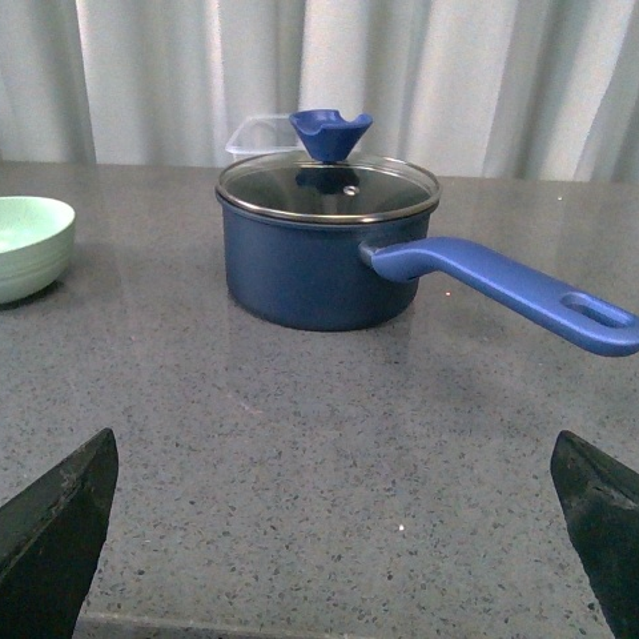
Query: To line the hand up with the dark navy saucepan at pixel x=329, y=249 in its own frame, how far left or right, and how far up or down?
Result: Right: 2.3 cm, down: 6.4 cm.
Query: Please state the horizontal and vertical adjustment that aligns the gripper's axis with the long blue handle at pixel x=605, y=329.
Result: Right: 12.3 cm, down: 3.9 cm.
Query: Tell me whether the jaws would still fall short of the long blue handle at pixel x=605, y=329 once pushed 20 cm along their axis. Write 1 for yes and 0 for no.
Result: 0
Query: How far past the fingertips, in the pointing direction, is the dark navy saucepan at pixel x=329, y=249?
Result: Approx. 25.6 cm.
